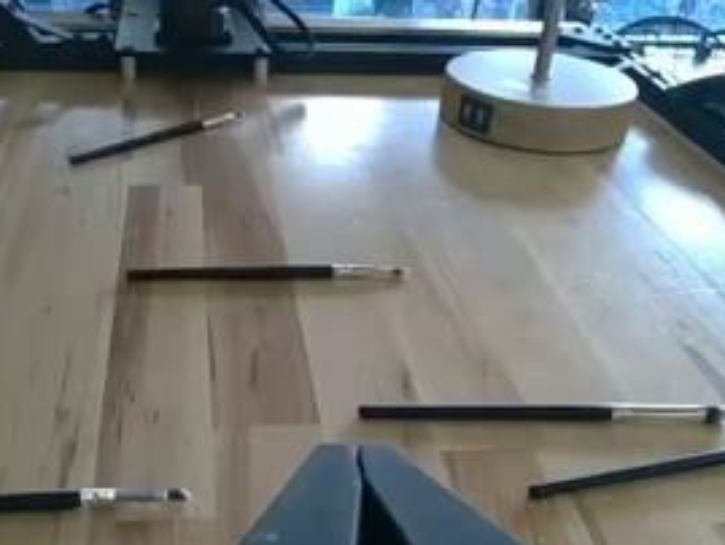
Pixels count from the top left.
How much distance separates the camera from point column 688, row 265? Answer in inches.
Point column 688, row 265 appears at a camera distance of 19.7 inches.

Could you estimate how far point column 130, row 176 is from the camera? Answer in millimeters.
Point column 130, row 176 is at a depth of 535 millimeters.

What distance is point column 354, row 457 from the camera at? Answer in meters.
Looking through the camera, point column 354, row 457 is about 0.101 meters away.

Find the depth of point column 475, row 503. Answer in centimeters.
The distance between the lens and point column 475, row 503 is 32.0 centimeters.

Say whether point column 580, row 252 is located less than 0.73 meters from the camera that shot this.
Yes

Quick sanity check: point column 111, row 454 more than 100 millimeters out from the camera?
Yes

